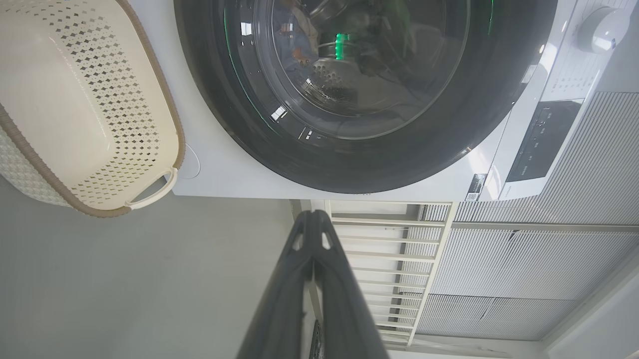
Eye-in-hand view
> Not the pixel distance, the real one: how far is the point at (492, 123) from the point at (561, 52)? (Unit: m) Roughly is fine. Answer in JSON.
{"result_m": 0.12}
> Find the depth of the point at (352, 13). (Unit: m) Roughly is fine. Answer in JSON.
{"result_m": 0.34}
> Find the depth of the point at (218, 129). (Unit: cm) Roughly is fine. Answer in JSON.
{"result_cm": 44}
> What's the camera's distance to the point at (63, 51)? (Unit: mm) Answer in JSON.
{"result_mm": 348}
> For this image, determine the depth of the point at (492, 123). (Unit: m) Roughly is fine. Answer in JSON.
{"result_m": 0.32}
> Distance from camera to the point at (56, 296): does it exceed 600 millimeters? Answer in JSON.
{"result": false}
